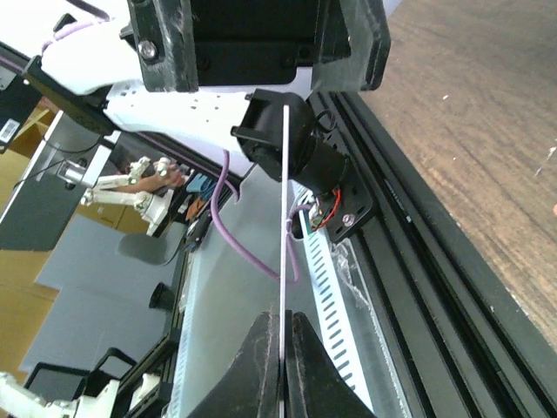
<question>How far away does the spot at pixel <451, 97> sit from the point where this was shot, in inches?</question>
<answer>14 inches.</answer>
<question>Who's closer to the camera, the spot at pixel <486, 401> or the spot at pixel <152, 107>?</question>
<answer>The spot at pixel <486, 401>.</answer>
<question>Which one is more in the foreground, the spot at pixel <197, 375> or the spot at pixel <463, 360>?</question>
<answer>The spot at pixel <463, 360>.</answer>
<question>How far is the spot at pixel <451, 97> to the spot at pixel <463, 360>, in inches?</question>
<answer>10 inches.</answer>
<question>Which is farther away in this picture, the spot at pixel <533, 266> or the spot at pixel <480, 171>?</question>
<answer>The spot at pixel <480, 171>.</answer>
<question>Measure how far the spot at pixel <480, 171> and the spot at pixel <152, 107> are from each other. (Unit: inches)</question>
<answer>14 inches.</answer>
